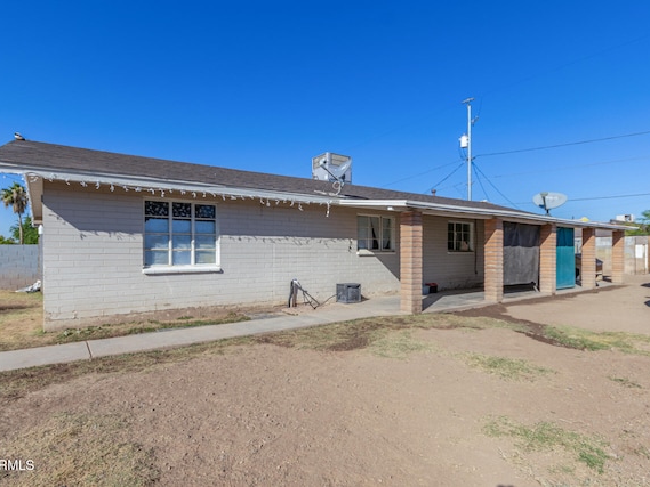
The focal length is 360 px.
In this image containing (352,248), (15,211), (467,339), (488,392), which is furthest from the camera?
(15,211)

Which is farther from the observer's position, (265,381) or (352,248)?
(352,248)

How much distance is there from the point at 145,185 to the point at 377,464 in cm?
682

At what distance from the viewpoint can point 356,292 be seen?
10.9m

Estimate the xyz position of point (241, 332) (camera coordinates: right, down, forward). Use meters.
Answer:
(-1.64, 1.74, 7.11)

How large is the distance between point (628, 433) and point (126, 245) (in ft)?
27.4

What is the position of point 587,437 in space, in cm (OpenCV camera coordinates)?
(229, 169, 322)

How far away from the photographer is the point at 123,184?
282 inches

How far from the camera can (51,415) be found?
3445 millimetres

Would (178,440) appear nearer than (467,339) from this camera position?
Yes

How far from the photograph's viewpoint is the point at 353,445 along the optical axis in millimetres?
3060

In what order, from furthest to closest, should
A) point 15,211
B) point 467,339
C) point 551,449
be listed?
point 15,211, point 467,339, point 551,449

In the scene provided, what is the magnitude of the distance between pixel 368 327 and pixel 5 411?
5.82m

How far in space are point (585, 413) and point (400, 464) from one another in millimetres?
2244

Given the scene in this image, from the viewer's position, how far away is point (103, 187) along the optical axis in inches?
287

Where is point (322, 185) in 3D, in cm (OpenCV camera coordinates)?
(-9, -208, 1300)

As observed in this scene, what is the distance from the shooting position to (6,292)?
14.0 m

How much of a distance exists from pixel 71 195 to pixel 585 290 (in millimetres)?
17407

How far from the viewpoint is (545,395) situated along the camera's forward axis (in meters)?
4.17

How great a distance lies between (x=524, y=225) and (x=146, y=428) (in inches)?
523

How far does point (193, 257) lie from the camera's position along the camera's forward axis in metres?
8.56

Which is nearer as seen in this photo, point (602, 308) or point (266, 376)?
point (266, 376)

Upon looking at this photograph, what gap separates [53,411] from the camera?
3.55 m
